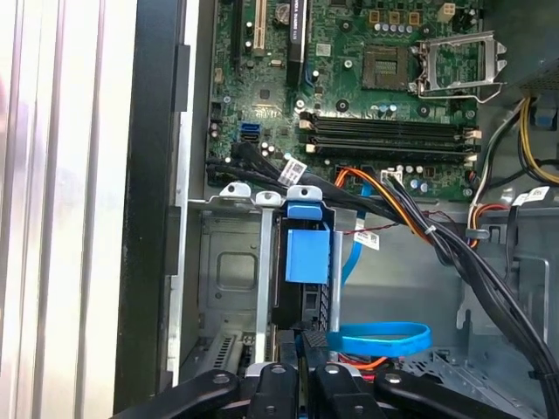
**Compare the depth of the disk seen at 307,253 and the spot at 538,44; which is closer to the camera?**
disk seen at 307,253

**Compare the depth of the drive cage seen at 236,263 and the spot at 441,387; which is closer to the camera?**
spot at 441,387

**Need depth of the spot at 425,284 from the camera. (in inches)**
13.0

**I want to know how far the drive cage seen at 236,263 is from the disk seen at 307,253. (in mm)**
165

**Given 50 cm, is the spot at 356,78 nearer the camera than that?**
yes

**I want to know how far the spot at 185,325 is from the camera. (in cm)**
25.2

